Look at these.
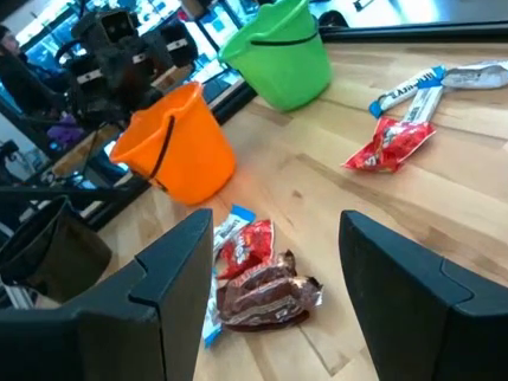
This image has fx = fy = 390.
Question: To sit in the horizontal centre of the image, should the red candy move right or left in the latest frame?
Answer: left

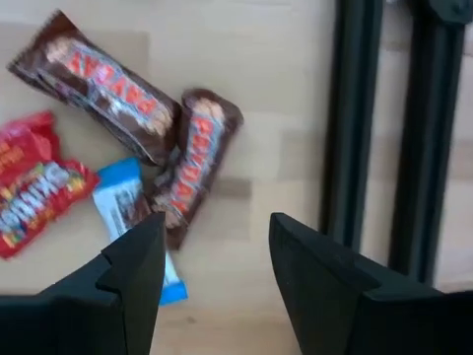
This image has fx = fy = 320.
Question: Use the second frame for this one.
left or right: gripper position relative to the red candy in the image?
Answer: right

